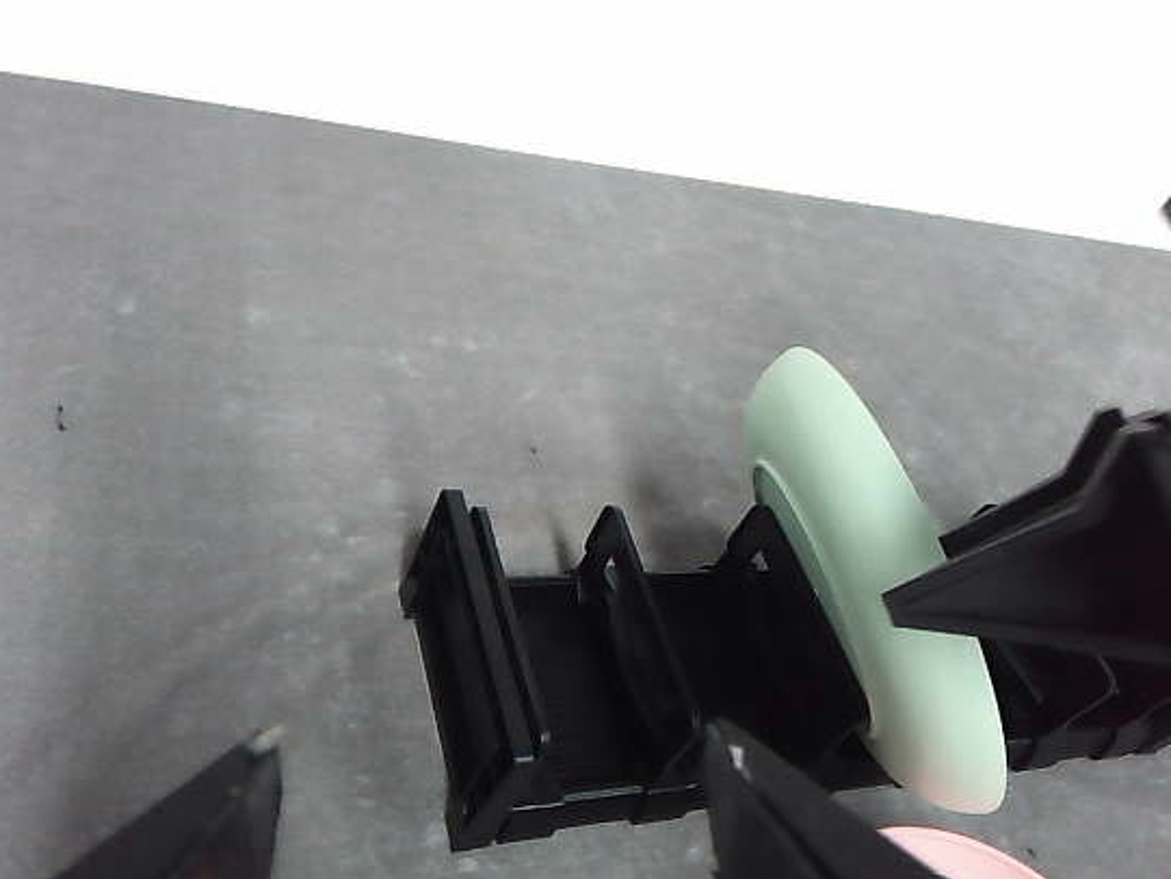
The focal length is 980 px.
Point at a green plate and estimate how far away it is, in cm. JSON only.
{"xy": [858, 563], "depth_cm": 33.7}
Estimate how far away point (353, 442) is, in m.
0.504
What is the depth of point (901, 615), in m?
0.310
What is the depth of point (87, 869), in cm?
8.8
